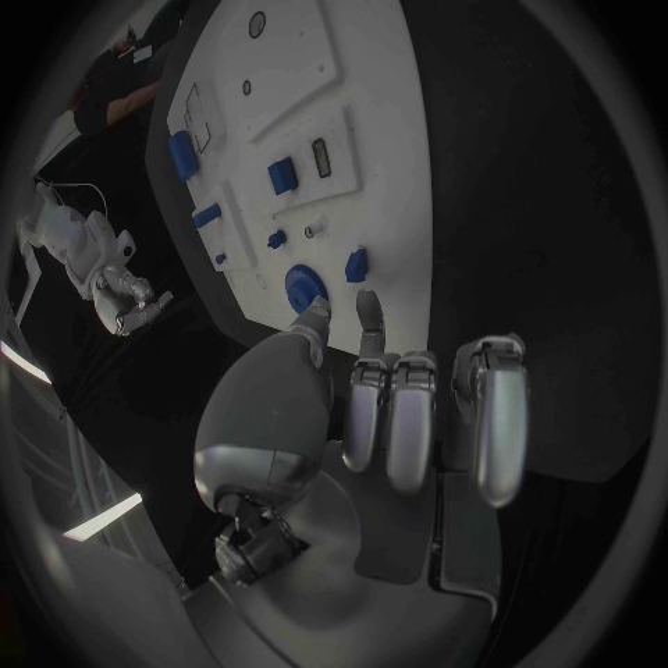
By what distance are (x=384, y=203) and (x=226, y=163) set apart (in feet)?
0.69

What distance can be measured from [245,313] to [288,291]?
235 mm

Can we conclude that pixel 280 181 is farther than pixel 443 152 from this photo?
Yes

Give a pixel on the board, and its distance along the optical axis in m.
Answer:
(377,125), 0.094 m

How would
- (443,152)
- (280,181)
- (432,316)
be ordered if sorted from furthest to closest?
1. (432,316)
2. (280,181)
3. (443,152)

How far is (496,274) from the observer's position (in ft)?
0.35

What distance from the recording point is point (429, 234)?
11.9 cm

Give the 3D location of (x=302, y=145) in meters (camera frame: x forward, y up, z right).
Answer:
(0.119, 0.120, -0.027)

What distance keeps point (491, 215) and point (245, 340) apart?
0.57m

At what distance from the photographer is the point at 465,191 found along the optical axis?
92 millimetres

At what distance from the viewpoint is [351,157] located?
0.361ft

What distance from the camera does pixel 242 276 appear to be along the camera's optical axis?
12.39 inches

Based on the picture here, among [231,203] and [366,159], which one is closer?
[366,159]

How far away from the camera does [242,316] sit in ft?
1.41

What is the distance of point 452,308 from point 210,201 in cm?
32.7

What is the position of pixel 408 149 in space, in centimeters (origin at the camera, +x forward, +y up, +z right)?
(9.4, 9.6, 4.6)

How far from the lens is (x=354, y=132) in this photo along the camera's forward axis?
10.4 centimetres

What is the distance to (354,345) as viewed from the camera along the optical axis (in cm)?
24.4
